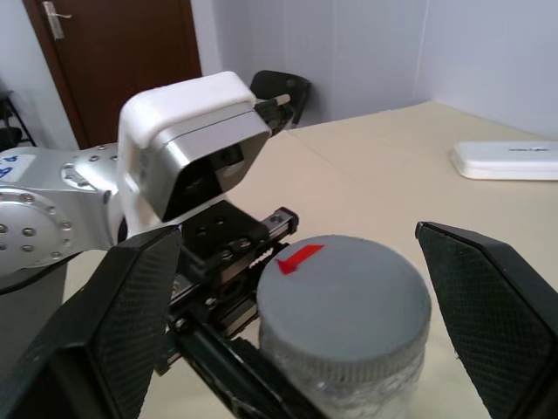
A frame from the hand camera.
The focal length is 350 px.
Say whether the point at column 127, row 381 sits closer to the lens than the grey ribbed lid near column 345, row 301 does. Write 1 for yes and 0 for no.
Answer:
1
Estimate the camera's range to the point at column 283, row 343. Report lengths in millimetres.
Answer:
approximately 91 mm
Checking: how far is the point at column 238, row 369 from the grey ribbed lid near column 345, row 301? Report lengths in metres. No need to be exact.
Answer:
approximately 0.04 m
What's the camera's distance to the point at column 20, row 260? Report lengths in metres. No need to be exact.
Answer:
approximately 0.19 m
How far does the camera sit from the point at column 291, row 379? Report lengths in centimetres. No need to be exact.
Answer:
approximately 9 cm
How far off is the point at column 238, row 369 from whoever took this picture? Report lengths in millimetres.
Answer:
approximately 108 mm
